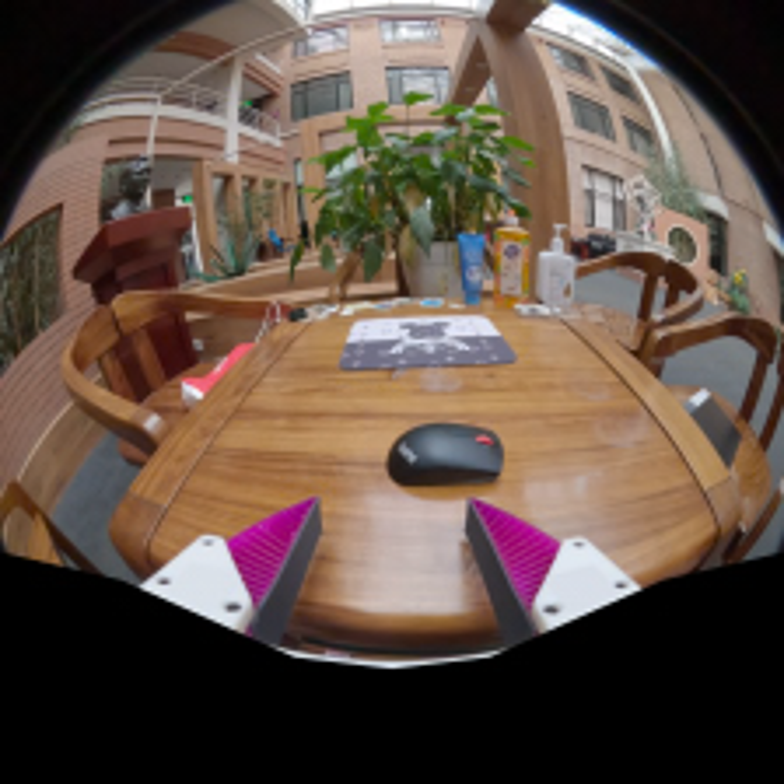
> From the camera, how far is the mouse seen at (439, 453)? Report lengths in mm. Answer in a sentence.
Seen from the camera, the mouse seen at (439, 453) lies at a depth of 235 mm.
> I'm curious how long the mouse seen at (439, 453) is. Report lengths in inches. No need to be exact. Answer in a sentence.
End to end, the mouse seen at (439, 453) spans about 4 in.
